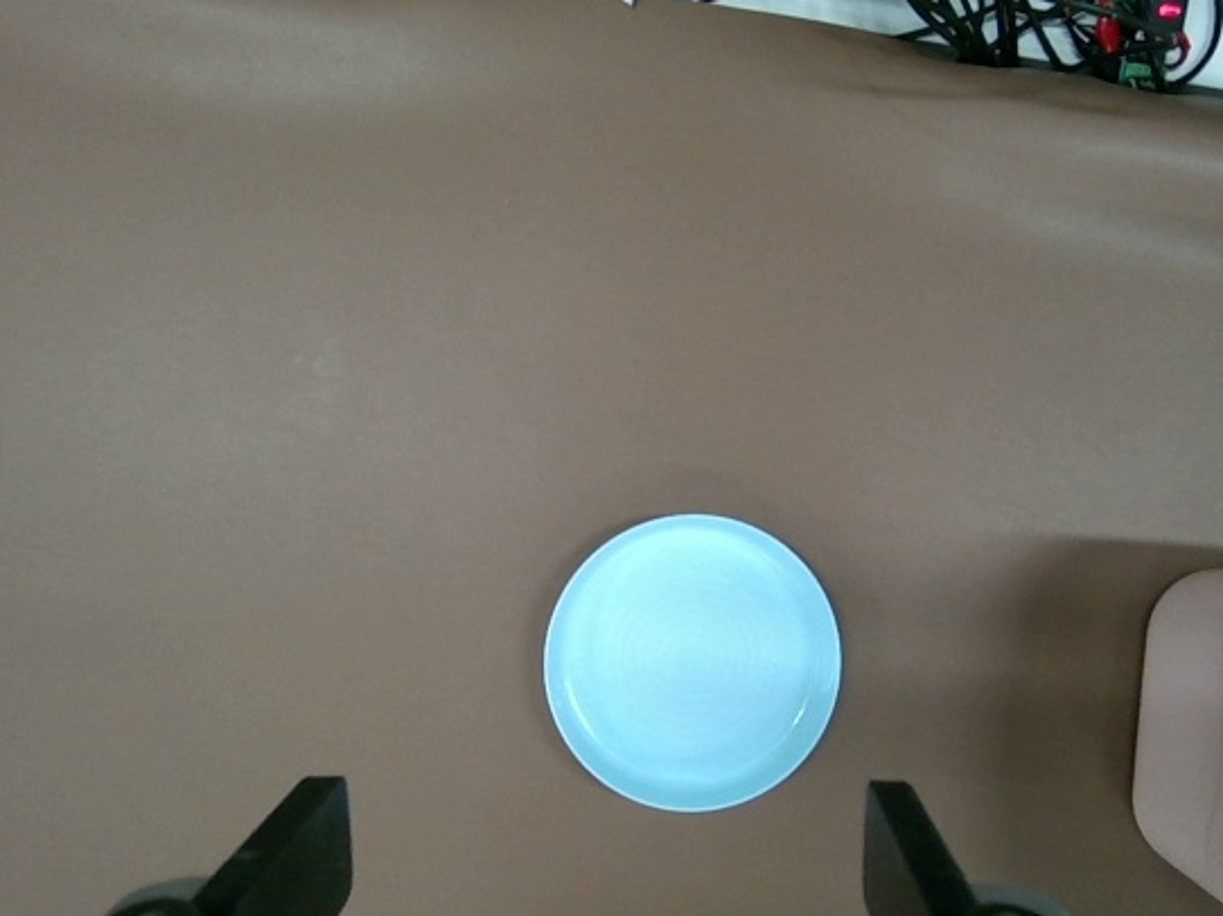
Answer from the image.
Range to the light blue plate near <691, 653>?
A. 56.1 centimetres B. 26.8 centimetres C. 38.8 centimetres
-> A. 56.1 centimetres
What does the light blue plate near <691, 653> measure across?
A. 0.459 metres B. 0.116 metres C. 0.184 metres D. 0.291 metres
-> C. 0.184 metres
